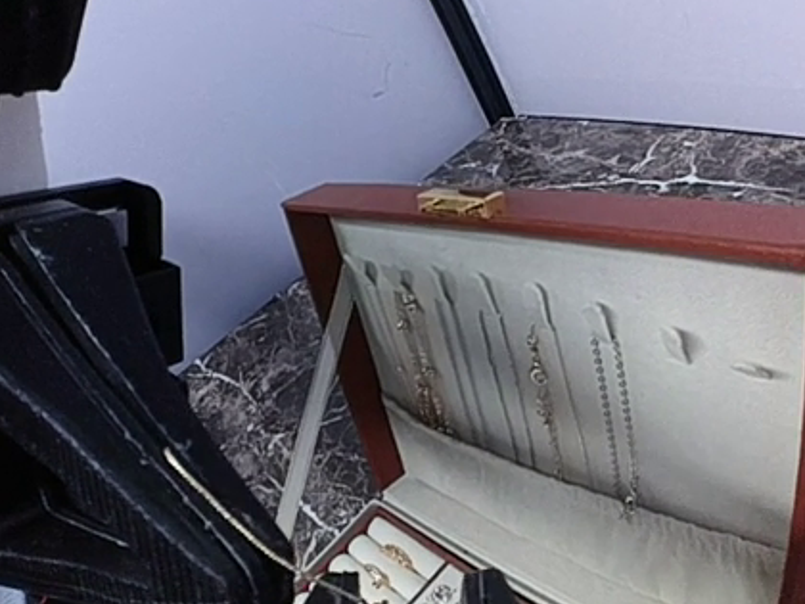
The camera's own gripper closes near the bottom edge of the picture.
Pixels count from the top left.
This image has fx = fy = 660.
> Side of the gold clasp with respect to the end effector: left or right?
right
